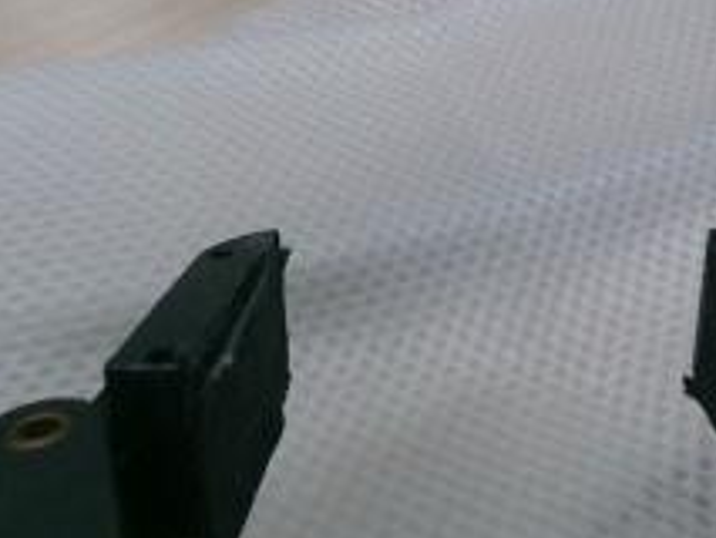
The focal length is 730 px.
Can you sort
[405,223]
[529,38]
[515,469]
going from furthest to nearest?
1. [529,38]
2. [405,223]
3. [515,469]

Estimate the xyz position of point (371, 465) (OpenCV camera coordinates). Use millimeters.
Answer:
(3, 39, 148)

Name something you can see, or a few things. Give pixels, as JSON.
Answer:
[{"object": "white mesh bag", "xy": [529, 142]}]

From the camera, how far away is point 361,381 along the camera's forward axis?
158 mm

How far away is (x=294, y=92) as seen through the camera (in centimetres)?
20.1

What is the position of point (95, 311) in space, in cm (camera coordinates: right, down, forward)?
(-5.7, 0.9, 16.7)

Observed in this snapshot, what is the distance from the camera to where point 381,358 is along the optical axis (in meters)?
0.16

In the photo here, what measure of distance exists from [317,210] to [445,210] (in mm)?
31

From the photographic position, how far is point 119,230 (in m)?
0.18

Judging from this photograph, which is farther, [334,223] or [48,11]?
[48,11]

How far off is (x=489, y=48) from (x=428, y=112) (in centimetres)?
3.1

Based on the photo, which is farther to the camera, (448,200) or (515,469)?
(448,200)

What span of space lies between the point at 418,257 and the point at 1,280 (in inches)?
3.64

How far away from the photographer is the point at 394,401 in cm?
15.5

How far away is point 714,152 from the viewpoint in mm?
181

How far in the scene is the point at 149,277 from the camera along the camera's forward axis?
0.562 feet

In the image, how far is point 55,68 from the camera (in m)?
0.21

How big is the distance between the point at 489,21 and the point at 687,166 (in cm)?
7.4
